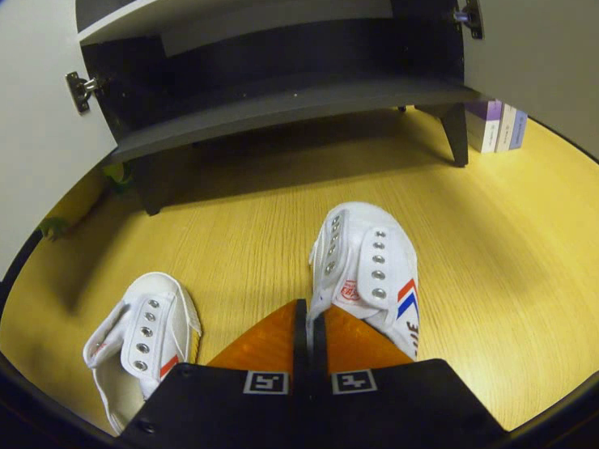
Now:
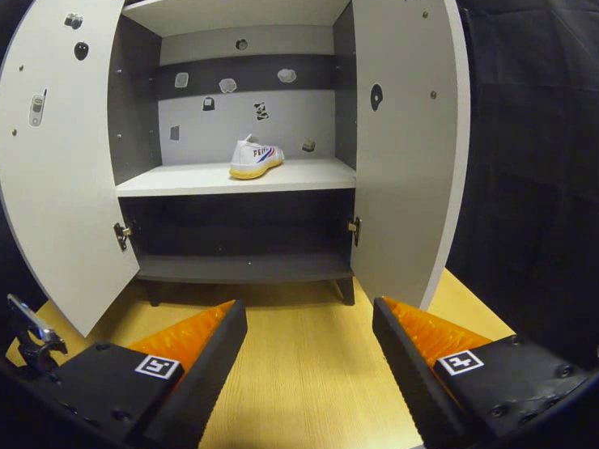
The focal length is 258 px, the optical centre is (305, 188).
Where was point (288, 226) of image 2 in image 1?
[343, 67]
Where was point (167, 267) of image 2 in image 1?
[167, 129]
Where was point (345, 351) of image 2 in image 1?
[488, 242]
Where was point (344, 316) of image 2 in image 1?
[460, 184]
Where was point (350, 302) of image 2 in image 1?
[461, 162]
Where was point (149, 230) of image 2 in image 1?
[136, 99]
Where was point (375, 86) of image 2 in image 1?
out of view
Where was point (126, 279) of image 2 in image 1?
[90, 163]
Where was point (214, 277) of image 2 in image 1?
[236, 119]
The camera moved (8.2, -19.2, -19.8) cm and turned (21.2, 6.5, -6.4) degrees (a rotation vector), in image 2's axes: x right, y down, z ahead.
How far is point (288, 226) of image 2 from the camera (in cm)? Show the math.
In image 1: (343, 67)
Lens distortion: too large to triangulate
Depth ≈ 68.7 cm
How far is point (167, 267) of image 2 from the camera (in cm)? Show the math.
In image 1: (167, 129)
Lens distortion: too large to triangulate
Depth ≈ 47.5 cm
